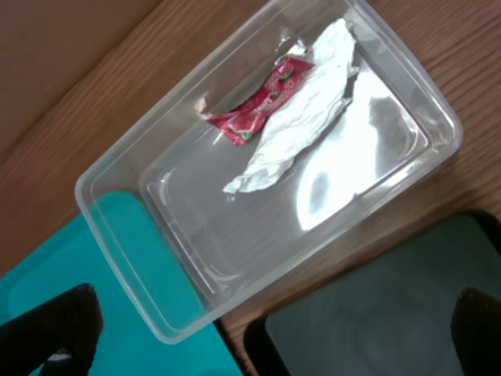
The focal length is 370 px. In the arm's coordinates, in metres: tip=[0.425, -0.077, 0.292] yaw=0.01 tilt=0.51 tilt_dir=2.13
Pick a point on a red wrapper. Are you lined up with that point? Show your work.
Red wrapper: pixel (240, 122)
Where the gripper would land: (356, 204)
Gap right in the picture ≈ -0.117 m
Gap up in the picture ≈ 0.084 m
Picture right, in the arm's axes = (cos(yaw), sin(yaw)) = (cos(0.01), sin(0.01)) = (1.000, 0.010)
Picture up, in the arm's axes = (-sin(yaw), cos(yaw)) = (-0.010, 1.000)
Move = gap right · picture right + gap up · picture up = -0.117 · (1.000, 0.010) + 0.084 · (-0.010, 1.000) = (-0.118, 0.083) m
New position = tip + move = (0.425, -0.077) + (-0.118, 0.083) = (0.307, 0.006) m
Length of the move = √((-0.118)² + 0.083²) = 0.144 m
Lined up (within 0.02 m)? 0.144 ≥ 0.02, so no
